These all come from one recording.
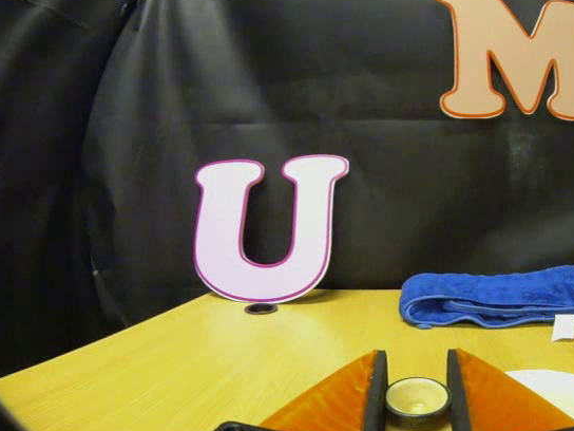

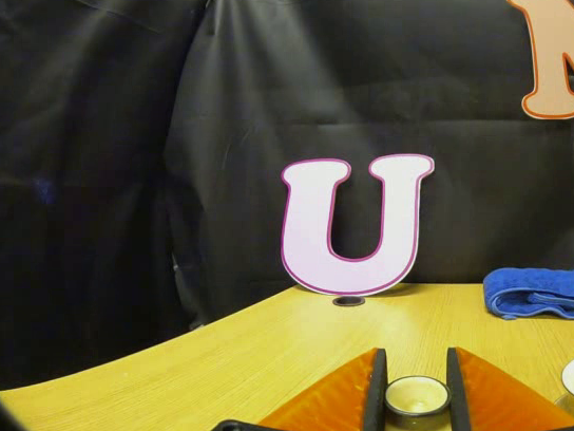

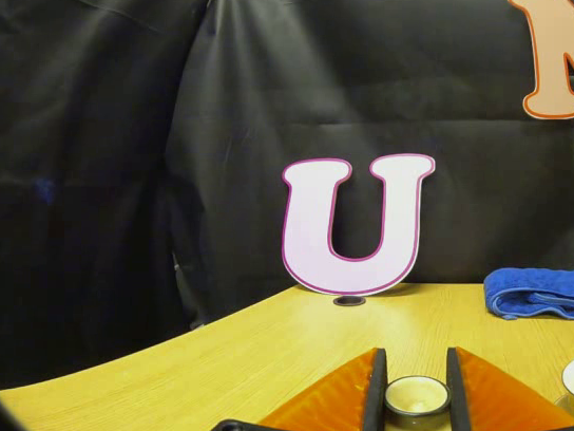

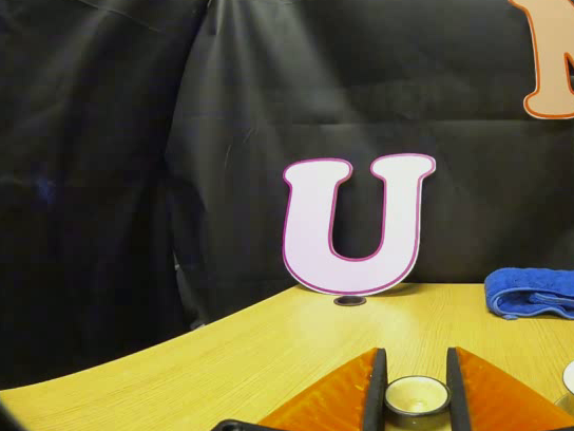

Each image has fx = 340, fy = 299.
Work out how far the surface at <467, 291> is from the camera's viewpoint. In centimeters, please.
approx. 53.3 cm
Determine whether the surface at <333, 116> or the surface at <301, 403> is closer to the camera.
the surface at <301, 403>
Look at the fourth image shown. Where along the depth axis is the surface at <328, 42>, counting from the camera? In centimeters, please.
approx. 67.8 cm
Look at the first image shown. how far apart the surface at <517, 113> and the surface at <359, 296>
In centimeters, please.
approx. 48.8 cm
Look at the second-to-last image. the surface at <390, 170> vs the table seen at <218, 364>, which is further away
the surface at <390, 170>
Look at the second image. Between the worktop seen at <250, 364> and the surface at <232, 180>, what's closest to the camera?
the worktop seen at <250, 364>
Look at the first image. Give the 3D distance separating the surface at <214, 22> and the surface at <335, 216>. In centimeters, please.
approx. 59.6 cm
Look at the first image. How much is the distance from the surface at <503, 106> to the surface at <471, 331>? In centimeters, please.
approx. 44.9 cm
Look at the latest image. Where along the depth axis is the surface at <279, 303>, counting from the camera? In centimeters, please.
approx. 57.9 cm
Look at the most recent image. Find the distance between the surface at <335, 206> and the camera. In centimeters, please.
approx. 66.2 cm
